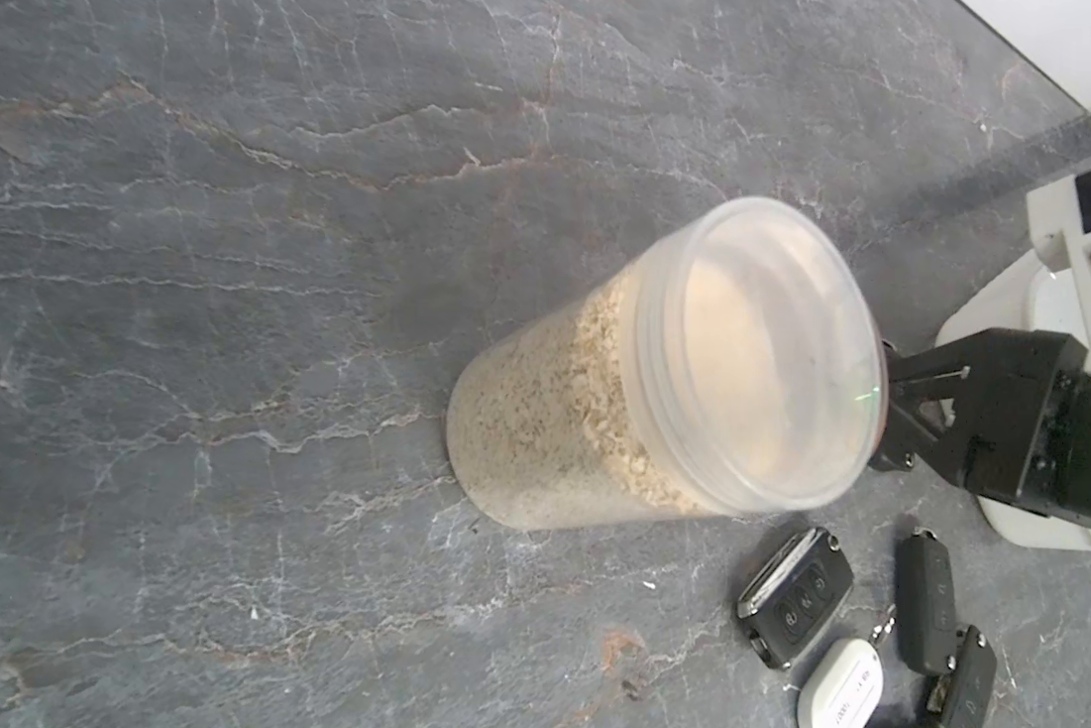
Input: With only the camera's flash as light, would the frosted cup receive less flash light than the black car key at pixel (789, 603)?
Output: No.
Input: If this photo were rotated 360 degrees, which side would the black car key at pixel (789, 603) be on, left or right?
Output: Right.
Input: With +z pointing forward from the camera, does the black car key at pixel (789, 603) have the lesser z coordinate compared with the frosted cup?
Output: No.
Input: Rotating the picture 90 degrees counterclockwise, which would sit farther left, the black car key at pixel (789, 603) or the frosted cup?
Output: The frosted cup.
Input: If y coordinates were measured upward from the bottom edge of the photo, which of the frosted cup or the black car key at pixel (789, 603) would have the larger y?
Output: The frosted cup.
